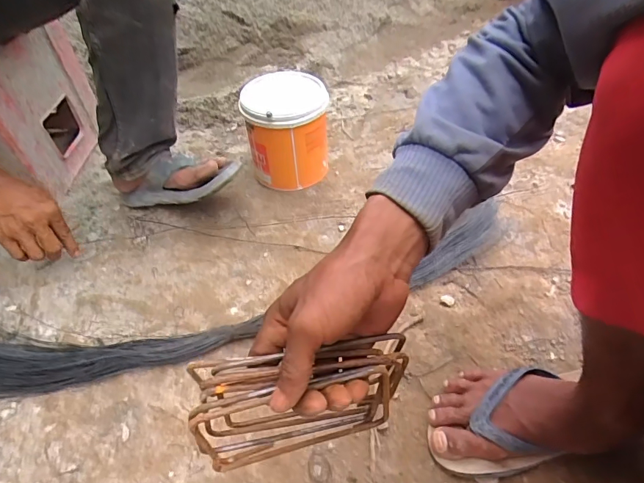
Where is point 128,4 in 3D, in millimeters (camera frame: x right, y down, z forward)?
(-250, -308, 546)

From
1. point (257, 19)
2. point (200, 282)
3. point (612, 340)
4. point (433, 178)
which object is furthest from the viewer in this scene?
point (257, 19)

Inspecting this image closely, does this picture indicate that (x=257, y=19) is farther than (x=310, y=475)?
Yes

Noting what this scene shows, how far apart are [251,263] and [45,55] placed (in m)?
0.631

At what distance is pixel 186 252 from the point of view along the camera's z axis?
73.6 cm

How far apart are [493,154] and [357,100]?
81.5 centimetres

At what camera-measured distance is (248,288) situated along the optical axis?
0.667 m

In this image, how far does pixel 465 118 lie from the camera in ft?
1.030

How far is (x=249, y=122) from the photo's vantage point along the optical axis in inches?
30.04

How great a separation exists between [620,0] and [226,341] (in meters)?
0.532

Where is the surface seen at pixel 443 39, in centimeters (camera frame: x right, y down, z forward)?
(36.6, -61.1, 128.2)

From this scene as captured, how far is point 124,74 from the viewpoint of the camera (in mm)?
626

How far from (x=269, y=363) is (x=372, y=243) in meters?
0.114

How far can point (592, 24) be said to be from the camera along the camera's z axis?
0.773 ft

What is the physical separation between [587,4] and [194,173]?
60.2 centimetres

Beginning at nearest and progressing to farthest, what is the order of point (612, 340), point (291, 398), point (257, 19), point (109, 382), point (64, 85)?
point (291, 398) < point (612, 340) < point (109, 382) < point (64, 85) < point (257, 19)

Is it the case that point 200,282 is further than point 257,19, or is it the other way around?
point 257,19

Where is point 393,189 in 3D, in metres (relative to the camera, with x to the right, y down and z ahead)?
(0.050, -0.037, 0.298)

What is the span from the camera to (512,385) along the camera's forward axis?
1.607ft

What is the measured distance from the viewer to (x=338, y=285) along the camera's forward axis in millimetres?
267

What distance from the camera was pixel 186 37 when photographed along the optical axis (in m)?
1.160

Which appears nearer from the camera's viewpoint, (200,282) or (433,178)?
(433,178)

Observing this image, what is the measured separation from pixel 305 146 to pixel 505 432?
21.88 inches
